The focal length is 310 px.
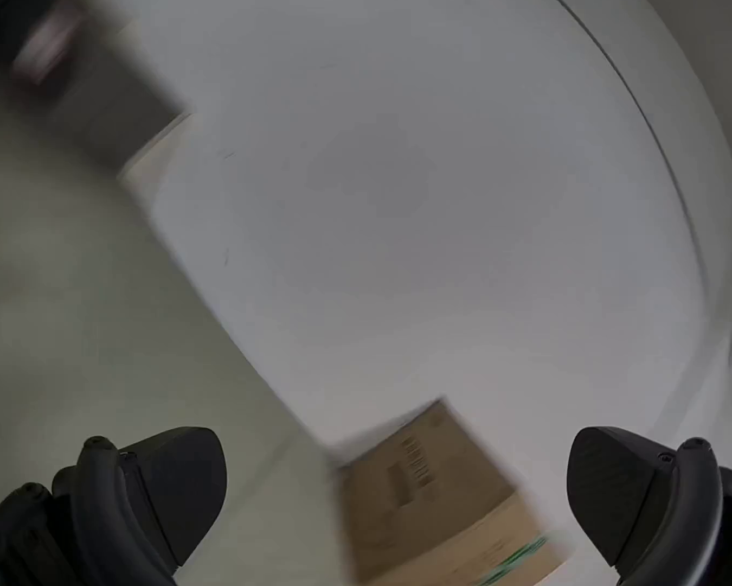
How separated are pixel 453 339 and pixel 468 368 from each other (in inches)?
5.91

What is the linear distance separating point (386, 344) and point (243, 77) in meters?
1.183

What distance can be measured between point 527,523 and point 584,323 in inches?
40.93

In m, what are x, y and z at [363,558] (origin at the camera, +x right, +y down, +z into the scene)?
(-0.026, 0.710, 0.630)

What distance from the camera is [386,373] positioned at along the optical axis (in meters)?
1.149

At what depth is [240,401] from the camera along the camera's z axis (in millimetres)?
822

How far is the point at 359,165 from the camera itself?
106.1cm

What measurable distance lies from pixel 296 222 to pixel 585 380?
1.585 m

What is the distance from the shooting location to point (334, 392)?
1.127 m

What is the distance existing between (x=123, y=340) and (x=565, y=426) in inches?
73.11

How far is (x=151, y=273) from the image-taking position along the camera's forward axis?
738 mm

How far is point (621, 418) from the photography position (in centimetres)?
140.1

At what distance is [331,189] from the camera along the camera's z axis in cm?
105.5

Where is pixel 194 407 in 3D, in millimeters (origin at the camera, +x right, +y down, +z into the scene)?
(-385, 253, 593)

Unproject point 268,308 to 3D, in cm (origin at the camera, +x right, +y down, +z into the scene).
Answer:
(-34.7, 5.5, 106.1)

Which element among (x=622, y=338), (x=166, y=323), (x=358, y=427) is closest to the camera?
(x=166, y=323)

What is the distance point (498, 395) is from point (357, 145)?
1187mm

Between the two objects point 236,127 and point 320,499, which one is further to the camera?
point 236,127

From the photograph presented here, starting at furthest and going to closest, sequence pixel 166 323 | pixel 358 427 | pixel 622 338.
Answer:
pixel 622 338, pixel 358 427, pixel 166 323

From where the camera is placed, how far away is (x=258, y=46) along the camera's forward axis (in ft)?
3.092

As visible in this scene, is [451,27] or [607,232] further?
[607,232]

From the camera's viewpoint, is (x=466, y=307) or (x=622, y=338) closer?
(x=466, y=307)

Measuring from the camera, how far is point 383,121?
3.466 ft
